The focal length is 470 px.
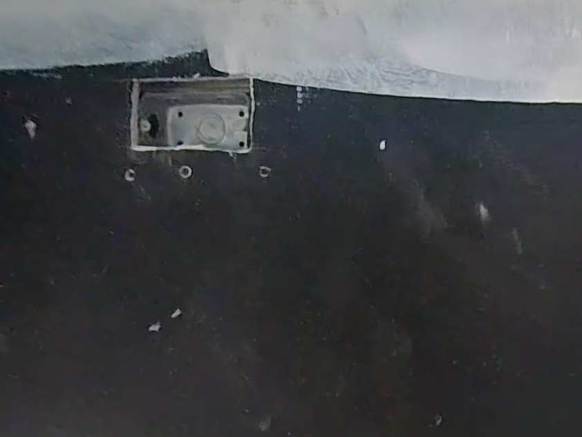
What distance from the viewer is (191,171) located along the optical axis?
38.9 centimetres

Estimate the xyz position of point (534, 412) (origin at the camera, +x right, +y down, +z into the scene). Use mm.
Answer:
(192, 153, 371)

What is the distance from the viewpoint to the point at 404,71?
14.07 inches

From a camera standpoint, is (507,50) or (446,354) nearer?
(507,50)

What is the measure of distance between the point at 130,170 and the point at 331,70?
7.17 inches

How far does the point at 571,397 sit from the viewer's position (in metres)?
0.370

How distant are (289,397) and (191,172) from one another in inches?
8.15

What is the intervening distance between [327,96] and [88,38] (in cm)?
20.3

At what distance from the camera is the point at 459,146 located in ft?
1.171

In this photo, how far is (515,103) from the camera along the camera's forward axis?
13.55 inches

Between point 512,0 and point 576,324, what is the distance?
249mm

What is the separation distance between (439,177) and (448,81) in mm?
72

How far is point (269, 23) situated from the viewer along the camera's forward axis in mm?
366

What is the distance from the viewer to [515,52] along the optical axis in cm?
34.0

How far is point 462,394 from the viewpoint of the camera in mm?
379

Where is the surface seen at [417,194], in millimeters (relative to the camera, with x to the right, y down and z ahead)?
(99, -19, 367)

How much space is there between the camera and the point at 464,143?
355mm

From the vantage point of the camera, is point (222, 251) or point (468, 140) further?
point (222, 251)

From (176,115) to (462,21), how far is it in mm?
250

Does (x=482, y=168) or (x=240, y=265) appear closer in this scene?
(x=482, y=168)

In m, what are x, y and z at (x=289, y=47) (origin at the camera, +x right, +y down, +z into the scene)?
(-0.001, -0.133, 0.366)
